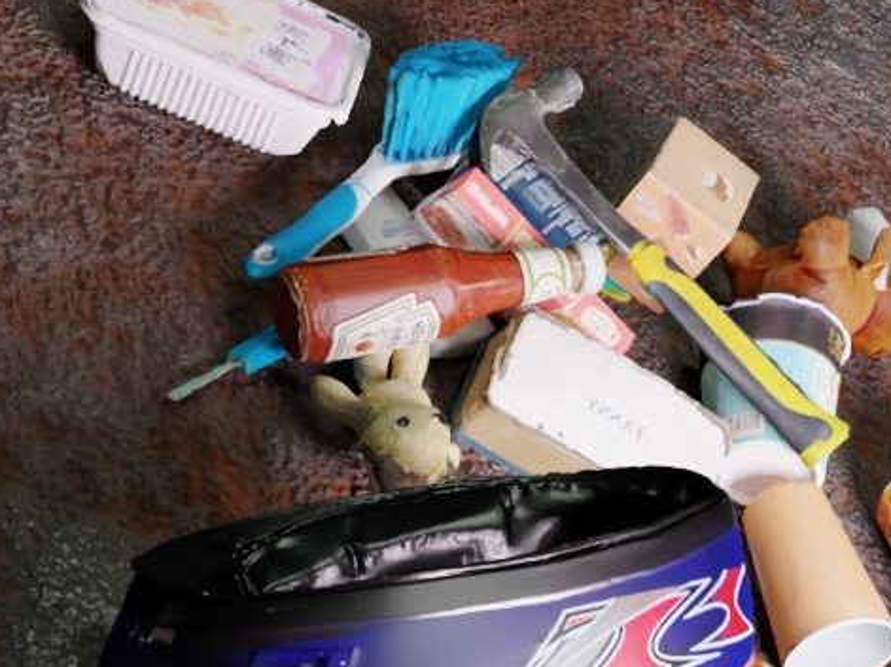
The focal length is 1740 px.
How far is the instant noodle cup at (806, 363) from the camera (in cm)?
120.1
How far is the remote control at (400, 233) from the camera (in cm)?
113.6
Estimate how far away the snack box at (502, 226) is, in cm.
112.6
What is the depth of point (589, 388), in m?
1.07
